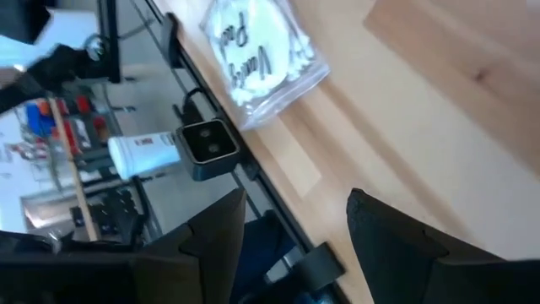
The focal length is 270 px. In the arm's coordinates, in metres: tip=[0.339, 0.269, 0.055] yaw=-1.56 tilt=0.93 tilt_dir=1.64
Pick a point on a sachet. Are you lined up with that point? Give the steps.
Sachet: pixel (257, 54)
Where the gripper would land if it went straight down: (387, 159)
Offset right in the picture ≈ -0.104 m
Offset up in the picture ≈ 0.047 m
Picture right, in the arm's axes = (cos(yaw), sin(yaw)) = (cos(-1.56), sin(-1.56)) = (0.011, -1.000)
Picture up, in the arm's axes = (-sin(yaw), cos(yaw)) = (1.000, 0.011)
Move = offset right * picture right + offset up * picture up = -0.104 * (0.011, -1.000) + 0.047 * (1.000, 0.011) = (0.046, 0.105) m
Goal = tip + move = (0.339, 0.269) + (0.046, 0.105) = (0.385, 0.374) m
Distance to move = sqrt(0.046^2 + 0.105^2) = 0.115 m
Lined up (within 0.02 m)? 0.115 >= 0.02, so no
